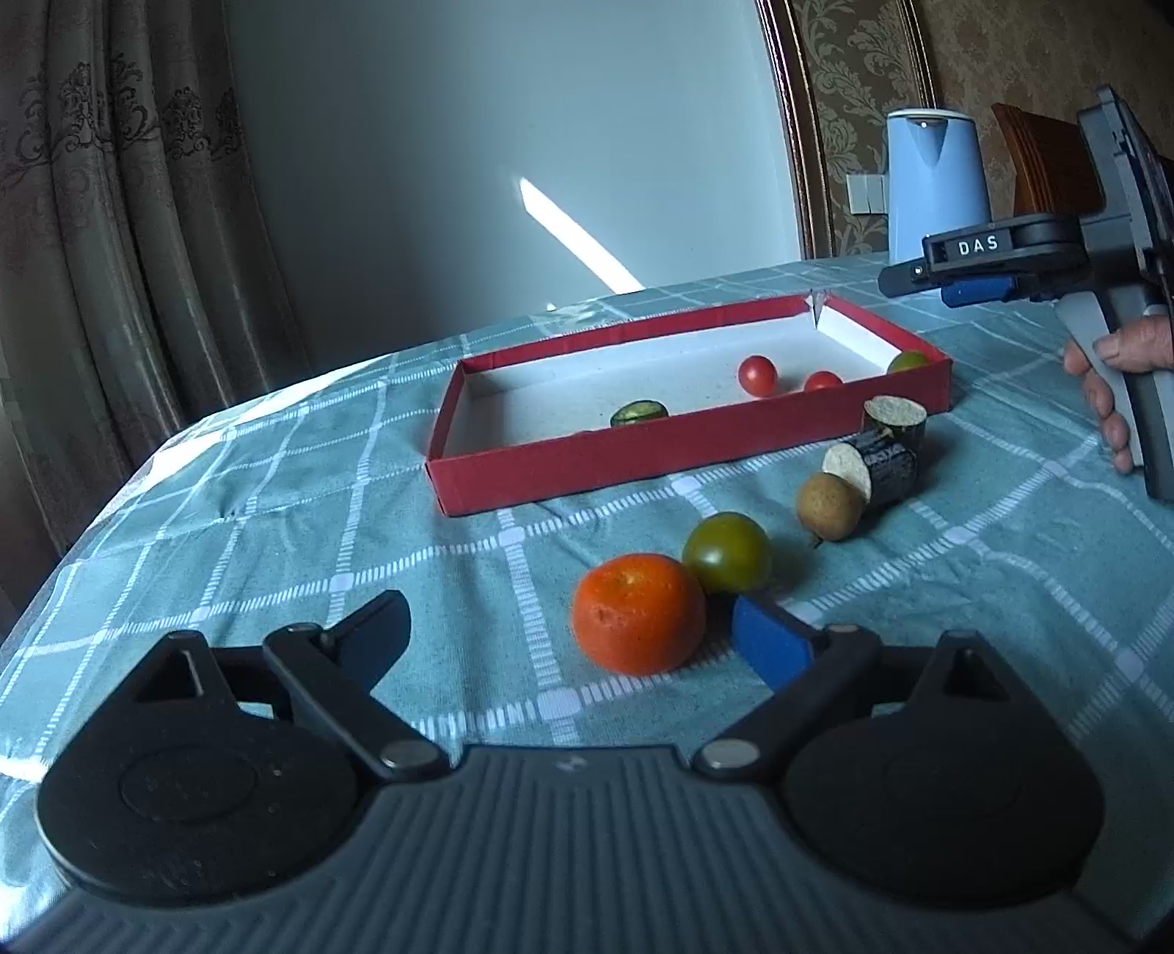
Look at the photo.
Q1. Suppose the orange tangerine @ (639, 613) leans over sideways onto the yellow-green fruit @ (908, 362). Which side of the orange tangerine @ (639, 613) should be propped, left or right, camera's view?
A1. Right

Q2. In a depth map from this camera where larger values mean farther, would the orange tangerine @ (639, 613) have a smaller value than the yellow-green fruit @ (908, 362)?
A2. Yes

